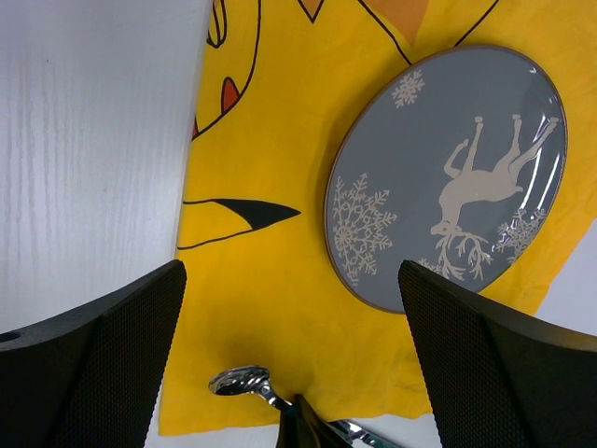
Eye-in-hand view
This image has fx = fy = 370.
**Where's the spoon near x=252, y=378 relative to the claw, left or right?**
Left.

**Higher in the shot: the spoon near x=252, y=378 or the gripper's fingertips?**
The gripper's fingertips.

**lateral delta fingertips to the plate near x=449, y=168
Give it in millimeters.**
Right 121 millimeters.

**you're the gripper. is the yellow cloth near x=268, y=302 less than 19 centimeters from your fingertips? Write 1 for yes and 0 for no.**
1

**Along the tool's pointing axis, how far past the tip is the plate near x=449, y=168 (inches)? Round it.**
Approximately 5 inches.

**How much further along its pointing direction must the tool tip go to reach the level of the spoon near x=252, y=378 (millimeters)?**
Approximately 12 millimeters.

